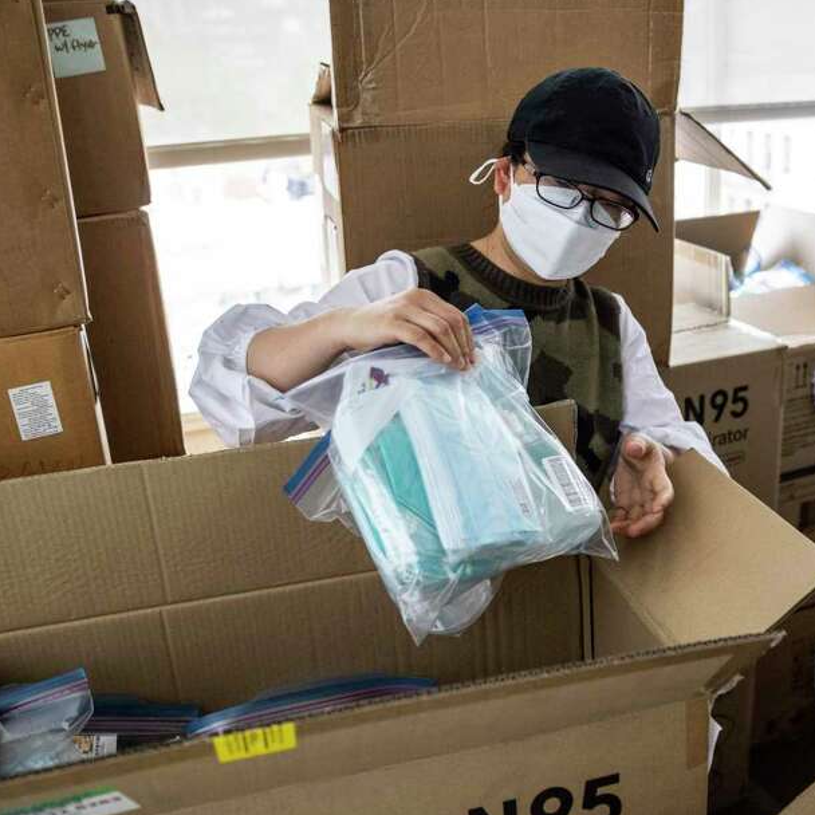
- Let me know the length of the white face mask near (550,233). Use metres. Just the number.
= 0.23
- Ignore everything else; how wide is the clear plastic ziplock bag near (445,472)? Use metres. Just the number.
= 0.32
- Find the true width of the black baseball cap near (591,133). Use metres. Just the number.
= 0.17
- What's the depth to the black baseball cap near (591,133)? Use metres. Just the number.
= 1.72
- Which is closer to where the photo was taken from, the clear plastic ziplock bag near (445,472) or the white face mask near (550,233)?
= clear plastic ziplock bag
